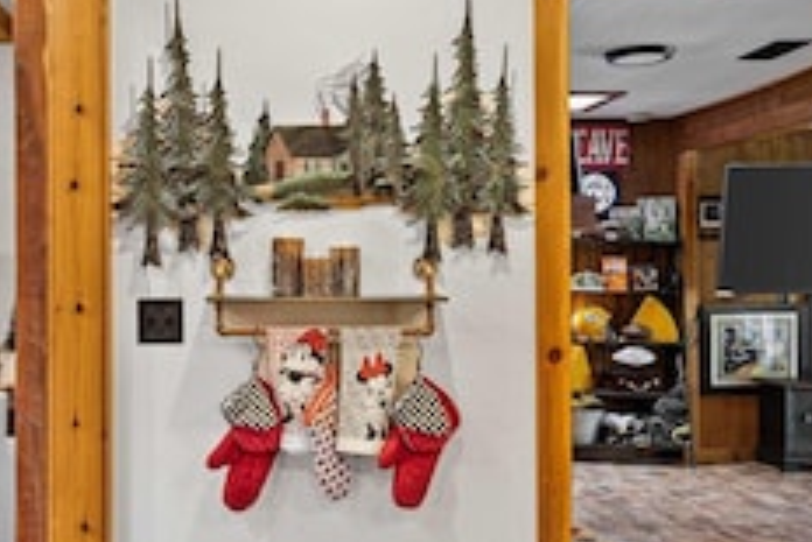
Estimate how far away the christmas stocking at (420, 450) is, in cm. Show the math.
Edges: (445, 389), (393, 502)
True size ≈ 31.1 cm
Size in pixels = √((445 − 393)² + (502 − 389)²) = 124 px
Focal length ≈ 1160 px
Depth = focal length × true size ÷ size in pixels = 1160 × 31.1 ÷ 124 = 290.9 cm
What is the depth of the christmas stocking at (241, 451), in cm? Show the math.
Edges: (266, 379), (226, 509)
True size ≈ 34.1 cm
Size in pixels = √((266 − 226)² + (509 − 379)²) = 136 px
Depth = focal length × true size ÷ size in pixels = 1160 × 34.1 ÷ 136 = 290.9 cm
